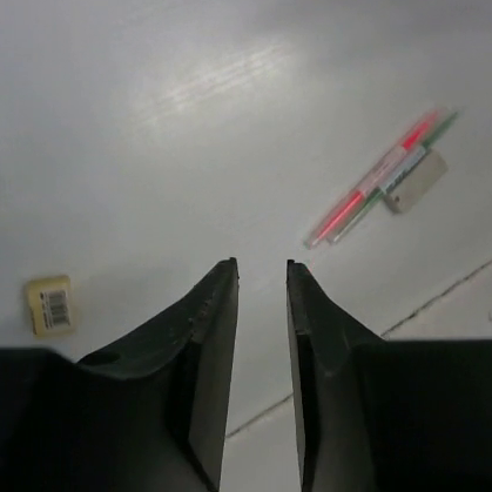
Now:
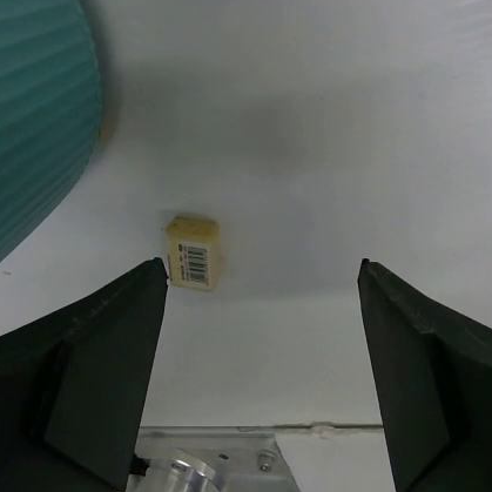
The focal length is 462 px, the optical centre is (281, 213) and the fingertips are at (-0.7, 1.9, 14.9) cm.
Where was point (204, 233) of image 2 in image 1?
[59, 280]
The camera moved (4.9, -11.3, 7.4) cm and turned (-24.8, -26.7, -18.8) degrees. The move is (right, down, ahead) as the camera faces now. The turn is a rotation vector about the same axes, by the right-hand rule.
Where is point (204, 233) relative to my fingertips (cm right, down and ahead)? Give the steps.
Same point in image 1: (59, 280)
Lens distortion: small
With the camera's turn undone = (59, 280) rotated by (24.8, 26.7, 18.8) degrees = (307, 41)
Shift in y = 41 - 233 = -192 px
Pixels from centre = 41 - 213 = -172 px
Depth = (focal length * move down - pixels from centre * move ahead) / shift = (462 * (-11.3) - (-172) * 7.4) / (-192) = (-5220.6 - (-1272.8)) / (-192) = -3947.8 / (-192) = 20.6 cm
Right of the camera = (x - centre x) * depth / focal length = (204 - 281) * 20.6 / 462 = -3.4 cm
Down from the camera = (y - centre y) * depth / focal length = (233 - 213) * 20.6 / 462 = 0.9 cm
From the fingertips = (right, down, depth) - fingertips = (-3.4, 0.9, 20.6) - (-0.7, 1.9, 14.9) = (-2.7, -1.0, 5.7) cm
Between the fingers? no
